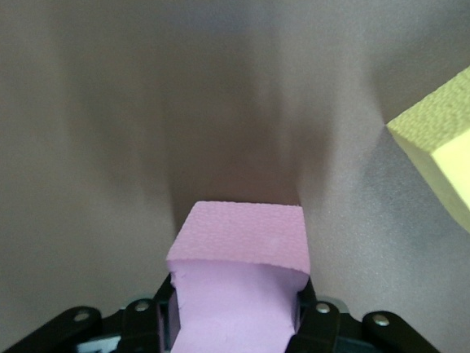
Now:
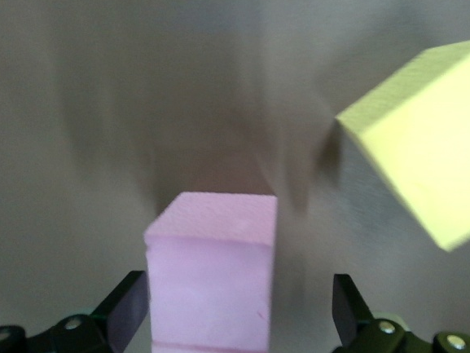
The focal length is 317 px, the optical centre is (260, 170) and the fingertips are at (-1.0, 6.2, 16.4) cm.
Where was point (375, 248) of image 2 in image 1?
[424, 267]
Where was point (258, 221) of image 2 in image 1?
[289, 239]
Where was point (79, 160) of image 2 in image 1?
[85, 164]
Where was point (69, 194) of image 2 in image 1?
[76, 199]
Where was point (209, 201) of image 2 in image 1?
[230, 213]
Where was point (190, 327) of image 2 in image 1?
out of view
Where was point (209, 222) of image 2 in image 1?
[236, 241]
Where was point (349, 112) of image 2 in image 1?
[404, 121]
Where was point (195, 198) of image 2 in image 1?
[212, 209]
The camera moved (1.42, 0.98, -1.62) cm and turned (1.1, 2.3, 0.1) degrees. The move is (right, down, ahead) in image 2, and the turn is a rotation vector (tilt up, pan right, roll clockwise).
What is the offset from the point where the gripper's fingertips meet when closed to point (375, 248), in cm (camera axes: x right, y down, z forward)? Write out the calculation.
In image 1: (424, 267)
Lens distortion: small
With the camera's turn undone = (424, 267) rotated by (-1.1, -2.3, -0.1) degrees = (409, 271)
Disparity in x = 409 - 375 = 34 px
Pixels from centre = 409 - 260 = 149 px
Depth = (focal length * move right - pixels from centre * move ahead) / disparity = (317 * 1.42 - 149 * (-1.62)) / 34 = (450.14 - (-241.38)) / 34 = 691.52 / 34 = 20.3 cm
Right of the camera = (x - centre x) * depth / focal length = (375 - 260) * 20.3 / 317 = 7.4 cm
Down from the camera = (y - centre y) * depth / focal length = (248 - 170) * 20.3 / 317 = 5.0 cm
Offset = (right, down, depth) - fingertips = (7.4, 5.0, 20.3) - (-1.0, 6.2, 16.4) = (8.4, -1.2, 3.9) cm
If I closed now, would that point be between the fingertips? no
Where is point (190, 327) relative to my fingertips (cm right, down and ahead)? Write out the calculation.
In image 1: out of view, so can't triangulate
Depth: about 14.5 cm
Right of the camera = (x - centre x) * depth / focal length = (190 - 260) * 14.5 / 317 = -3.2 cm
Down from the camera = (y - centre y) * depth / focal length = (327 - 170) * 14.5 / 317 = 7.2 cm
Offset = (right, down, depth) - fingertips = (-3.2, 7.2, 14.5) - (-1.0, 6.2, 16.4) = (-2.2, 1.0, -1.9) cm
If I closed now, would that point be between the fingertips? maybe
